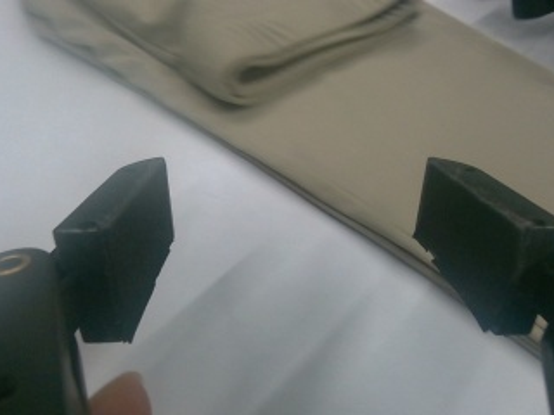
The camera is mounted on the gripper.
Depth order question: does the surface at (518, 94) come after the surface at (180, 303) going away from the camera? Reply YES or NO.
YES

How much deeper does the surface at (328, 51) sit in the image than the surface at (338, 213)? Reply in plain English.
by 4.7 cm

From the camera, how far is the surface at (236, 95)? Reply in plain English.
The surface at (236, 95) sits about 16.6 cm away.

